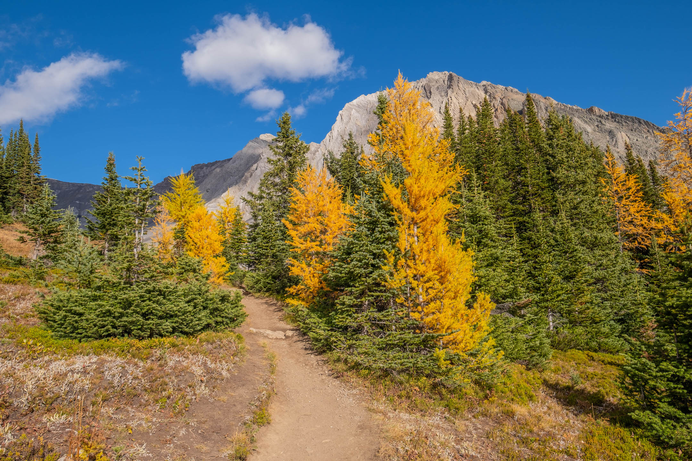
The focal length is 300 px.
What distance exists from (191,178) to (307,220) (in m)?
22.4

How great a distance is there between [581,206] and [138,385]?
40.0m

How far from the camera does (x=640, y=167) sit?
4866 centimetres

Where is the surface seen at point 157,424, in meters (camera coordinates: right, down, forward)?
(-5.31, 5.46, 8.45)

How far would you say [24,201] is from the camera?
5122 centimetres

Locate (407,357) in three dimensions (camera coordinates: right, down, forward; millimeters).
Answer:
(2676, 5527, 13078)

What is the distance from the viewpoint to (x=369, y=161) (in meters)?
23.1

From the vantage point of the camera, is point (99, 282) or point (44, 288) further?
point (44, 288)

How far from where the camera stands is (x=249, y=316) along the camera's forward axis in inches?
920

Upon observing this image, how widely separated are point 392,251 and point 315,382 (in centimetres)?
711

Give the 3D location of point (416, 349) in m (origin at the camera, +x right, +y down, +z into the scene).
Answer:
(3.28, 5.52, 13.86)

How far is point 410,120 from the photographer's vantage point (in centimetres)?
2233

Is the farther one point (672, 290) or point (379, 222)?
point (379, 222)

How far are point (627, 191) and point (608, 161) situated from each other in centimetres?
726

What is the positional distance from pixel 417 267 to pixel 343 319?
551cm

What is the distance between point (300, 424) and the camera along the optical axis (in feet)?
35.2

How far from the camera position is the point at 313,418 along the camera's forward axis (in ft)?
36.9

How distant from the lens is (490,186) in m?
32.1

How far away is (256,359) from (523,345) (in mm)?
14991

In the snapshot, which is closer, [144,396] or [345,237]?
[144,396]

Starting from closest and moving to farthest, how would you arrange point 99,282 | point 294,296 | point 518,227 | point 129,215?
point 99,282 < point 294,296 < point 129,215 < point 518,227

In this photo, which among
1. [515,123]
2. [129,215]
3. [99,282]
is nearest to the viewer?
[99,282]

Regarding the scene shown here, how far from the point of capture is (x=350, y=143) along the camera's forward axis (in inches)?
1729
